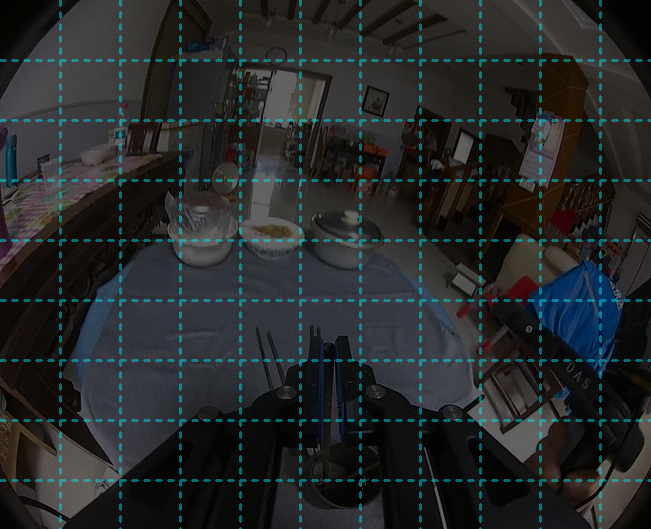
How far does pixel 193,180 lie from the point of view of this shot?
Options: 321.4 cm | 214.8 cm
214.8 cm

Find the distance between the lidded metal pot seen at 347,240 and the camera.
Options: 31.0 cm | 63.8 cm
63.8 cm

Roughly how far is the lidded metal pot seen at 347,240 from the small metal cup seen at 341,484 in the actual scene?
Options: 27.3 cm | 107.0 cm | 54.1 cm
54.1 cm

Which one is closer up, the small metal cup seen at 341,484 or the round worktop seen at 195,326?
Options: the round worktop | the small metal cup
the small metal cup

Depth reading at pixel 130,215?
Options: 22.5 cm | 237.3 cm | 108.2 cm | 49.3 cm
49.3 cm

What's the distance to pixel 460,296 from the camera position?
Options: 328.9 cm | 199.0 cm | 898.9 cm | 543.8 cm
199.0 cm

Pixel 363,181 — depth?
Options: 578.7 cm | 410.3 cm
410.3 cm

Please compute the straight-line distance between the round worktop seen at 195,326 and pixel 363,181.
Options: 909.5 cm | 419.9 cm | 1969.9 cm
419.9 cm

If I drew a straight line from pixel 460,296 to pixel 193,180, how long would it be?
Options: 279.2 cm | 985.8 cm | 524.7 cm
279.2 cm

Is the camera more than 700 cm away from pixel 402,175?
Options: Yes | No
No

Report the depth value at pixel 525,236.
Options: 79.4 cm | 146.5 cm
146.5 cm

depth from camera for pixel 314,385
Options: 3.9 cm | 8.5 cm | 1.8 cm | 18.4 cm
8.5 cm

